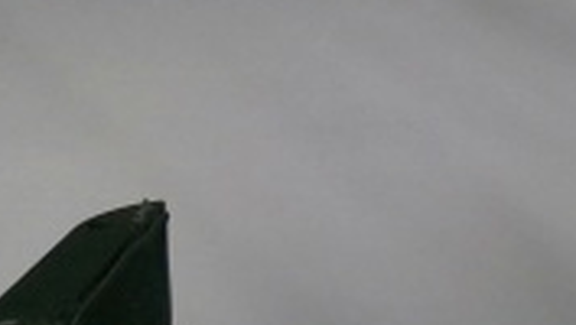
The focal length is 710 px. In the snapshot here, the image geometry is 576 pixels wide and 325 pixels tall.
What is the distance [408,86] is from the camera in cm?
22.8

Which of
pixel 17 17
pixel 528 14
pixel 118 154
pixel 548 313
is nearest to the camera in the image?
pixel 548 313

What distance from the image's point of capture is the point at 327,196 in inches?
8.06

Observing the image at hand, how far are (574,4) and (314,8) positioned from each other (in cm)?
9.2

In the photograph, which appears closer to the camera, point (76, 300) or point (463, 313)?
point (76, 300)

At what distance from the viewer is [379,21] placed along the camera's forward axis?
0.25m

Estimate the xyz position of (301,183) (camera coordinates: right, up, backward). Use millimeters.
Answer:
(4, -6, -209)

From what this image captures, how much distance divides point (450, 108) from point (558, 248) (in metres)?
0.06

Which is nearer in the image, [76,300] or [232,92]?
[76,300]

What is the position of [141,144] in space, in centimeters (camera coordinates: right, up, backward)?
(-4.5, 0.5, -22.4)

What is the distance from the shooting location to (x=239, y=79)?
0.778 ft

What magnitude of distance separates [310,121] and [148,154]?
51 millimetres

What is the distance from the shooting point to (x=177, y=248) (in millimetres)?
200

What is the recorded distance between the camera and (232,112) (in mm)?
228

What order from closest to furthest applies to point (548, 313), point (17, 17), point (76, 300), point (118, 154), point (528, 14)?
point (76, 300) → point (548, 313) → point (118, 154) → point (528, 14) → point (17, 17)

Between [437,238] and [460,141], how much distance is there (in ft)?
0.12

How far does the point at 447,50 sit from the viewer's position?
0.24m

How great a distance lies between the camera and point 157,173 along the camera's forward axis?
217 mm

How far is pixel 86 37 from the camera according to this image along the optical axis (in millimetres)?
257

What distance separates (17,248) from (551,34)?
182 mm

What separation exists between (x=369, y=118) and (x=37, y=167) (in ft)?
0.34

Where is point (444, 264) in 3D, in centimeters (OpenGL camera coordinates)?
(4.2, -2.8, -18.8)

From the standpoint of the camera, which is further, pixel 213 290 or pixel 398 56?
pixel 398 56
